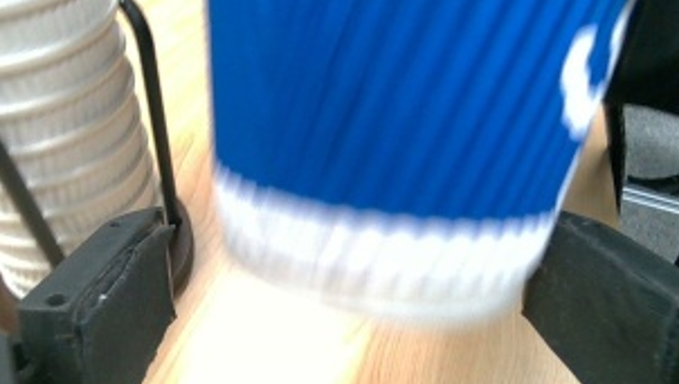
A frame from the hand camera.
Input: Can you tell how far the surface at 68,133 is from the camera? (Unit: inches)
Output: That's 6.0 in.
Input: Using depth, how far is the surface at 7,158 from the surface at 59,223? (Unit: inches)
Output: Approximately 1.5 in.
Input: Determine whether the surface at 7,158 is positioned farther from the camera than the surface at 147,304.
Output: Yes
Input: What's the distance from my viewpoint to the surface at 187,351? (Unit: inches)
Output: Its depth is about 8.3 in.
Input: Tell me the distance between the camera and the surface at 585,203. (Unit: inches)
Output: Depth: 12.2 in.
